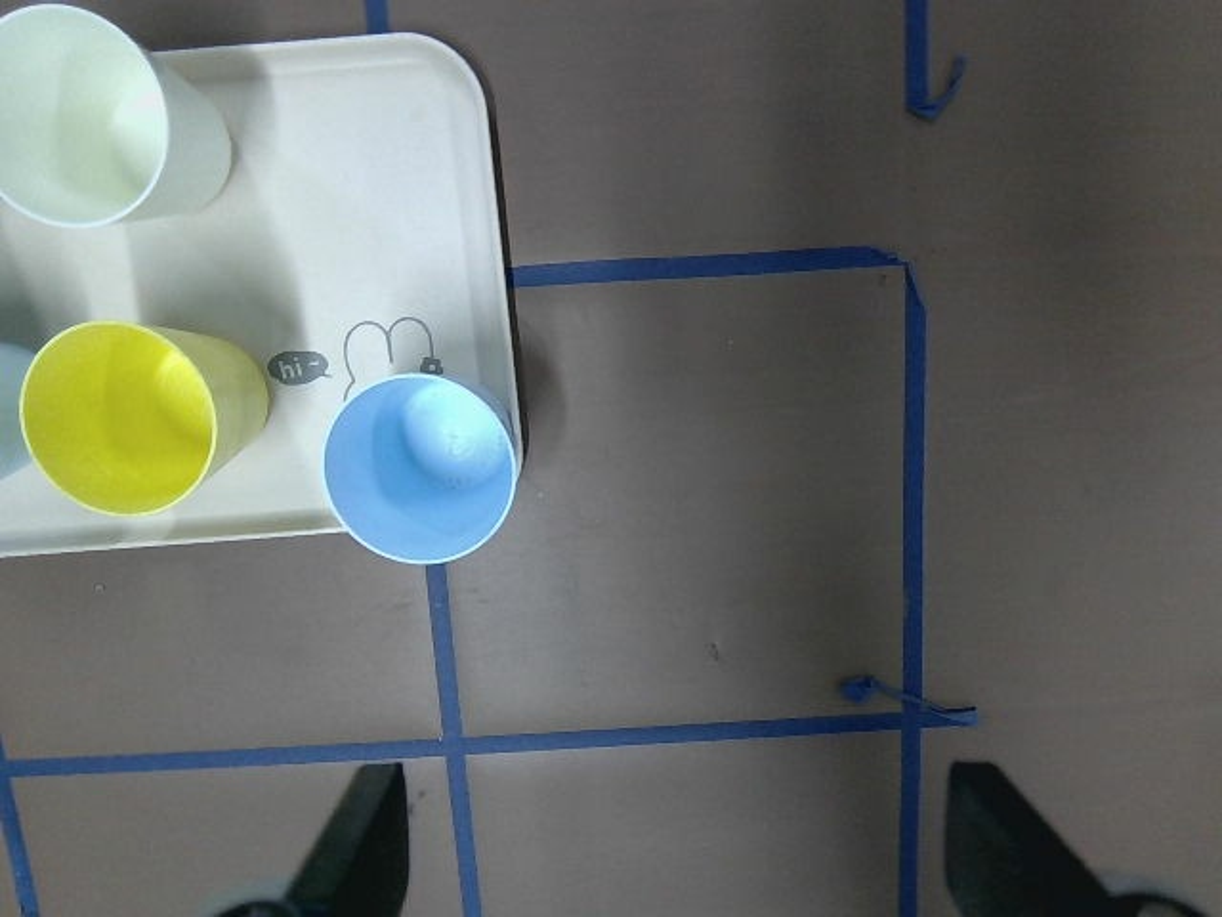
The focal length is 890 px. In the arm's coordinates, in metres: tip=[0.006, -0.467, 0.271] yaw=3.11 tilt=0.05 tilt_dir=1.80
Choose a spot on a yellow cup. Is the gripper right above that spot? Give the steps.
Yellow cup: at (134, 409)
Going straight down, the gripper lands at: (637, 488)
Offset right in the image ~ -0.227 m
Offset up in the image ~ 0.049 m
Image right, in the arm's axes = (cos(yaw), sin(yaw)) = (cos(3.11), sin(3.11)) = (-1.000, 0.032)
Image up, in the arm's axes = (-sin(yaw), cos(yaw)) = (-0.032, -1.000)
Move = offset right * image right + offset up * image up = -0.227 * (-1.000, 0.032) + 0.049 * (-0.032, -1.000) = (0.225, -0.056) m
New position = tip + move = (0.006, -0.467) + (0.225, -0.056) = (0.231, -0.523) m
Length of the move = sqrt(0.225**2 + (-0.056)**2) = 0.232 m
Lined up (within 0.02 m)? 0.232 >= 0.02, so no
